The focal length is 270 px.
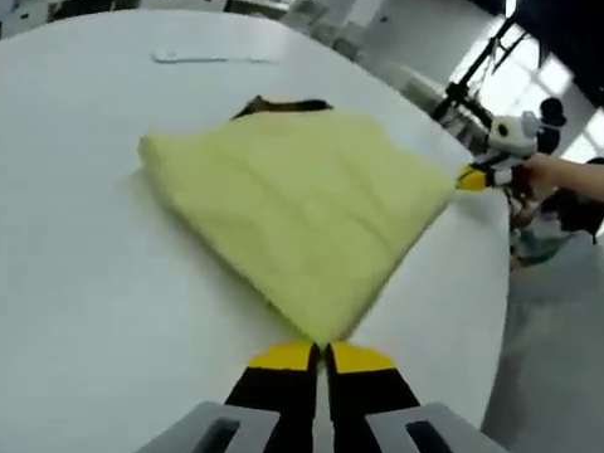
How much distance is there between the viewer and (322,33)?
2684mm

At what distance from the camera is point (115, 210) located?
0.480 feet

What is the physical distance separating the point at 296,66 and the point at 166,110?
0.374 metres

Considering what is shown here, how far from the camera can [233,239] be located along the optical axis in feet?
0.504

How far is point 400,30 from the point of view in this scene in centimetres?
354.0

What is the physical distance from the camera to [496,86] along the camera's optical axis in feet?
9.855

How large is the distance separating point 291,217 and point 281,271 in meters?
0.042

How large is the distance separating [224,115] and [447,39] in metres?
4.846

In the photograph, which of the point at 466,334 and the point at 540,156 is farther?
the point at 540,156

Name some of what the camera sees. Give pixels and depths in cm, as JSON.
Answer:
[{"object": "yellow garment", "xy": [297, 204], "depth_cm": 18.9}]

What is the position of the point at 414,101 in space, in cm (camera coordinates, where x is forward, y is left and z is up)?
(197.1, -94.9, 108.4)

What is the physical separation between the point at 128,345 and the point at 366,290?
0.151m

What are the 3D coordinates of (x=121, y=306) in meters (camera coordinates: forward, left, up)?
(0.114, 0.097, -0.042)

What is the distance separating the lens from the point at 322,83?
47.6 centimetres

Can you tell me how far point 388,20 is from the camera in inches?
140.63

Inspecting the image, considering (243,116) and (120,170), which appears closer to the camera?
(120,170)

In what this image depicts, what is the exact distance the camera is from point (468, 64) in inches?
124.00

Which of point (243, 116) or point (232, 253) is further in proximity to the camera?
point (243, 116)
